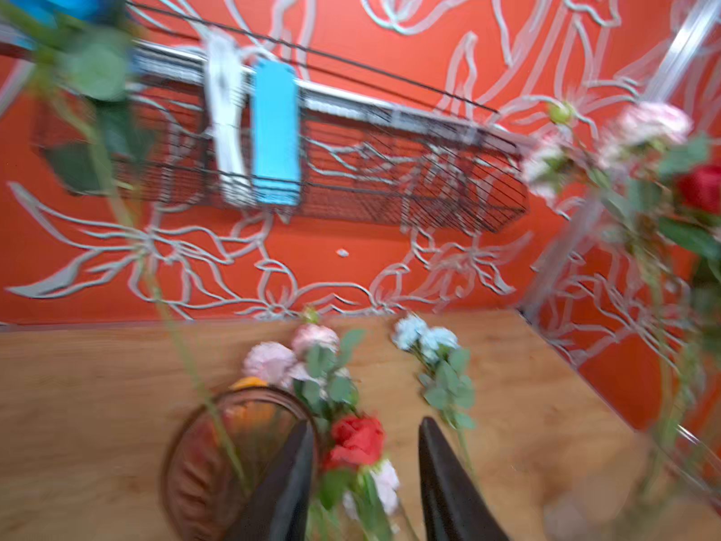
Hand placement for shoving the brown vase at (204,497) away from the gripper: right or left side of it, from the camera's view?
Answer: right
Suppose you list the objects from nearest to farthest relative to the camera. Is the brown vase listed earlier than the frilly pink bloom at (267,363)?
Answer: yes
